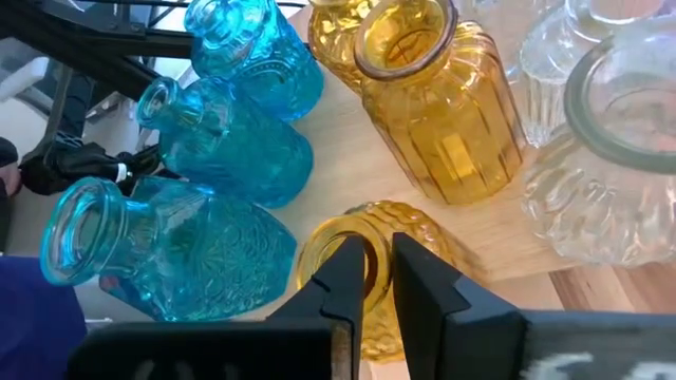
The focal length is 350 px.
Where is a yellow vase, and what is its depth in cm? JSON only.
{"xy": [437, 98], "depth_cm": 12.6}
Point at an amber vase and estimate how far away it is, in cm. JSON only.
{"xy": [339, 15], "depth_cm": 17.5}
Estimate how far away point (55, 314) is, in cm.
73.2
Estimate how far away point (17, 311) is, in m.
0.68
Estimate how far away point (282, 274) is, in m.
0.22
